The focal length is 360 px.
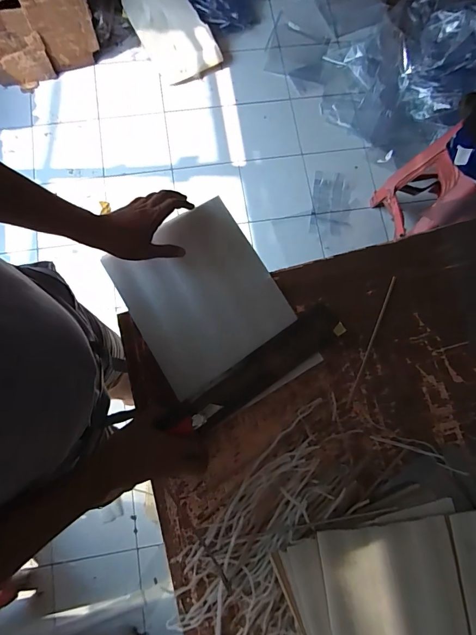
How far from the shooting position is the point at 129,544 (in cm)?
134.7

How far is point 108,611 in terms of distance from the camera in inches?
51.17

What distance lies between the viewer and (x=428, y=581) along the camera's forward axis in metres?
0.48

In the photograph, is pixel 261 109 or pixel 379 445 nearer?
pixel 379 445

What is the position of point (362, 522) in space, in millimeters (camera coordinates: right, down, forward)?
(172, 282, 503)

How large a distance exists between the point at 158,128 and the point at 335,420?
5.380ft

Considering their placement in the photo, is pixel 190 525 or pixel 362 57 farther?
pixel 362 57

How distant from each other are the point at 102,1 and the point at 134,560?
2.43 meters

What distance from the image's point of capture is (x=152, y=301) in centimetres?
60.9

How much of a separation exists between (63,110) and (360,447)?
2.03m

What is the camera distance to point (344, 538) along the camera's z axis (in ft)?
1.60

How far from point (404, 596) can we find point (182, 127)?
6.071 feet

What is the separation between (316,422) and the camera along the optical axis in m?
0.57

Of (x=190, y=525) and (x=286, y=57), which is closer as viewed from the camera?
(x=190, y=525)

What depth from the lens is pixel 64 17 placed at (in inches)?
64.54

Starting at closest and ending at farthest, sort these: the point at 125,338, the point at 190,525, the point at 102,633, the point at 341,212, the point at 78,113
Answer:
the point at 190,525
the point at 125,338
the point at 102,633
the point at 341,212
the point at 78,113

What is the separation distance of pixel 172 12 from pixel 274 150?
82.3 cm

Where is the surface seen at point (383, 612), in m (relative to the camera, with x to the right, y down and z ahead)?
(0.189, 0.383, 0.473)

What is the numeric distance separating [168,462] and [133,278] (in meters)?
0.29

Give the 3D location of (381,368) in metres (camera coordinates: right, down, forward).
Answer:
(0.232, 0.082, 0.591)

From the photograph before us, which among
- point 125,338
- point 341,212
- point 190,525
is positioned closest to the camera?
point 190,525

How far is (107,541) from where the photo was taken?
1.35m

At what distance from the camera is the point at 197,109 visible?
174.4 centimetres
